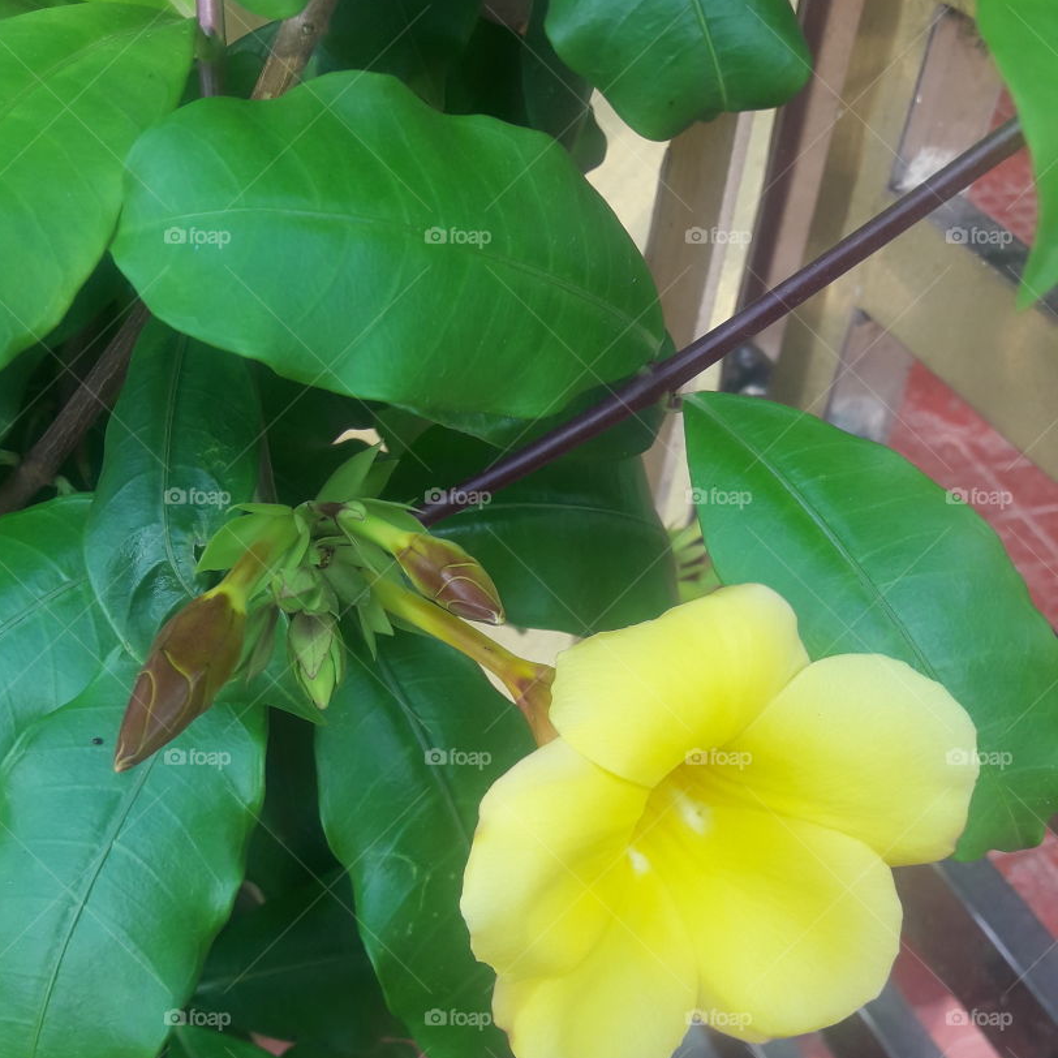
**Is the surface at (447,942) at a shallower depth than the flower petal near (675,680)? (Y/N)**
N

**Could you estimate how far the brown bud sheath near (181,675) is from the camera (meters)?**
roughly 0.275 m

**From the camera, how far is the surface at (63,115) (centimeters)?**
roughly 29.6 cm

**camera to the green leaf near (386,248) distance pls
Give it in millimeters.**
roughly 276 mm

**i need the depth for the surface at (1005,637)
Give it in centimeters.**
roughly 30.3 cm

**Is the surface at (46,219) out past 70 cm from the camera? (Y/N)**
N

